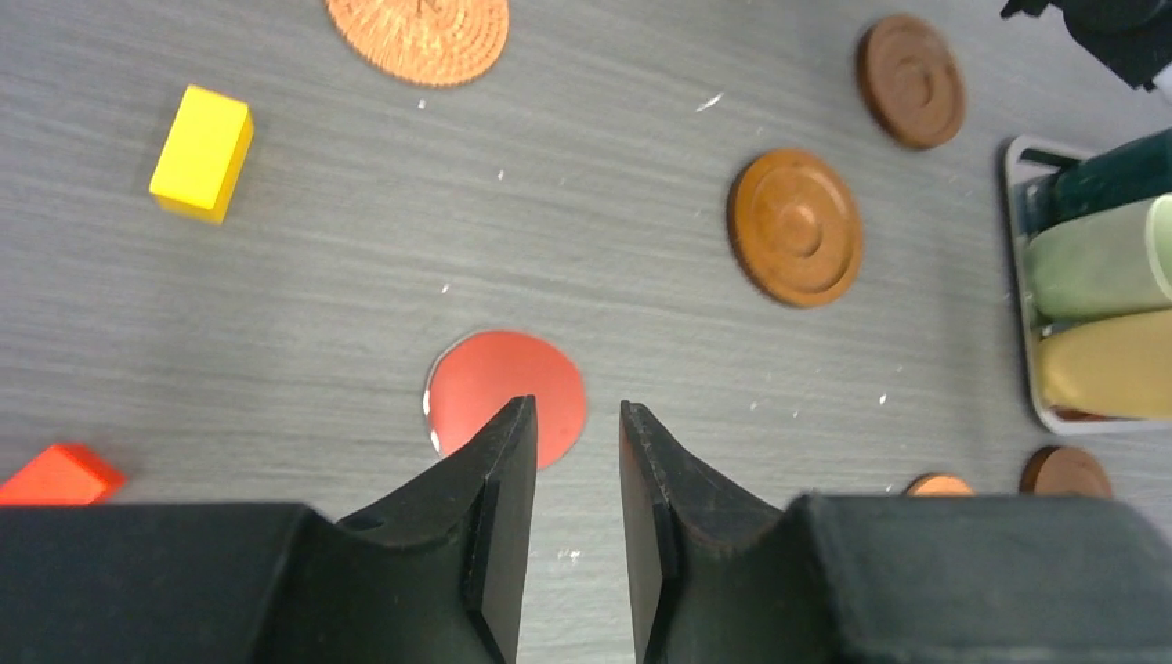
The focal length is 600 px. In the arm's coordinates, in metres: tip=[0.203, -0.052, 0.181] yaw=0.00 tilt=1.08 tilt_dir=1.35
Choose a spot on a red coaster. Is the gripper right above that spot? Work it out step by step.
Red coaster: pixel (502, 365)
Where the gripper would land: (450, 420)
Error right in the picture ≈ 0.026 m
Error up in the picture ≈ 0.029 m
Picture right, in the arm's axes = (cos(yaw), sin(yaw)) = (cos(0.00), sin(0.00)) = (1.000, 0.000)
Picture up, in the arm's axes = (-sin(yaw), cos(yaw)) = (0.000, 1.000)
Move = error right * picture right + error up * picture up = 0.026 * (1.000, 0.000) + 0.029 * (0.000, 1.000) = (0.026, 0.029) m
Target = tip + move = (0.203, -0.052) + (0.026, 0.029) = (0.229, -0.023) m
Length of the move = sqrt(0.026^2 + 0.029^2) = 0.039 m
Lined up (within 0.02 m)? 0.039 >= 0.02, so no
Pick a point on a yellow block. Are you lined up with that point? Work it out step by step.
Yellow block: pixel (205, 148)
Where the gripper would land: (450, 420)
Error right in the picture ≈ -0.115 m
Error up in the picture ≈ 0.115 m
Picture right, in the arm's axes = (cos(yaw), sin(yaw)) = (cos(0.00), sin(0.00)) = (1.000, 0.000)
Picture up, in the arm's axes = (-sin(yaw), cos(yaw)) = (0.000, 1.000)
Move = error right * picture right + error up * picture up = -0.115 * (1.000, 0.000) + 0.115 * (0.000, 1.000) = (-0.115, 0.115) m
Target = tip + move = (0.203, -0.052) + (-0.115, 0.115) = (0.088, 0.063) m
Length of the move = sqrt((-0.115)^2 + 0.115^2) = 0.163 m
Lined up (within 0.02 m)? 0.163 >= 0.02, so no
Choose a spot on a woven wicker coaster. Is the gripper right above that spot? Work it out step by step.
Woven wicker coaster: pixel (429, 40)
Where the gripper would land: (450, 420)
Error right in the picture ≈ -0.021 m
Error up in the picture ≈ 0.204 m
Picture right, in the arm's axes = (cos(yaw), sin(yaw)) = (cos(0.00), sin(0.00)) = (1.000, 0.000)
Picture up, in the arm's axes = (-sin(yaw), cos(yaw)) = (0.000, 1.000)
Move = error right * picture right + error up * picture up = -0.021 * (1.000, 0.000) + 0.204 * (0.000, 1.000) = (-0.021, 0.204) m
Target = tip + move = (0.203, -0.052) + (-0.021, 0.204) = (0.182, 0.152) m
Length of the move = sqrt((-0.021)^2 + 0.204^2) = 0.205 m
Lined up (within 0.02 m)? 0.205 >= 0.02, so no
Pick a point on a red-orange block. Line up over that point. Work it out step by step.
Red-orange block: pixel (67, 477)
Where the gripper would land: (450, 420)
Error right in the picture ≈ -0.149 m
Error up in the picture ≈ -0.023 m
Picture right, in the arm's axes = (cos(yaw), sin(yaw)) = (cos(0.00), sin(0.00)) = (1.000, 0.000)
Picture up, in the arm's axes = (-sin(yaw), cos(yaw)) = (0.000, 1.000)
Move = error right * picture right + error up * picture up = -0.149 * (1.000, 0.000) + (-0.023) * (0.000, 1.000) = (-0.149, -0.023) m
Target = tip + move = (0.203, -0.052) + (-0.149, -0.023) = (0.054, -0.075) m
Length of the move = sqrt((-0.149)^2 + (-0.023)^2) = 0.151 m
Lined up to begin with (within 0.02 m)? 0.151 >= 0.02, so no
